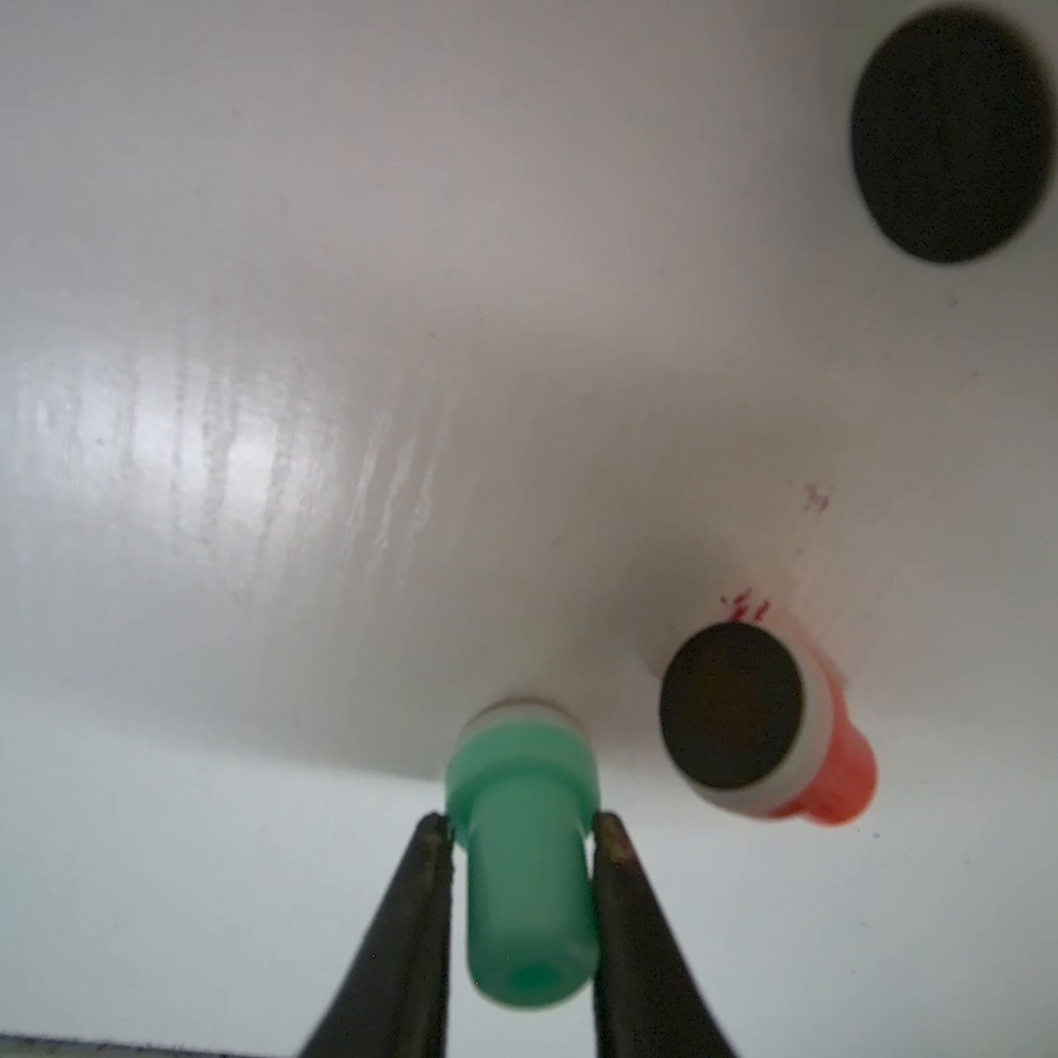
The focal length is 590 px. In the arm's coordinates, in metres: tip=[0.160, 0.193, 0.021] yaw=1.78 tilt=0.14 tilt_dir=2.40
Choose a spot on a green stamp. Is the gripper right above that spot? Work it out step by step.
Green stamp: pixel (522, 915)
Spot straight below the gripper: (526, 856)
Gap right in the picture: about -0.003 m
Gap up in the picture: about 0.012 m (measured in the arm's xy plane; from this camera angle, the point appears below the landing spot)
Picture right, in the arm's axes = (cos(yaw), sin(yaw)) = (cos(1.78), sin(1.78)) = (-0.208, 0.978)
Picture up, in the arm's axes = (-sin(yaw), cos(yaw)) = (-0.978, -0.208)
Move = gap right * picture right + gap up * picture up = -0.003 * (-0.208, 0.978) + 0.012 * (-0.978, -0.208) = (-0.011, -0.005) m
Goal = tip + move = (0.160, 0.193) + (-0.011, -0.005) = (0.149, 0.188) m
Length of the move = sqrt((-0.011)^2 + (-0.005)^2) = 0.012 m
Lined up (within 0.02 m)? 0.012 < 0.02, so yes
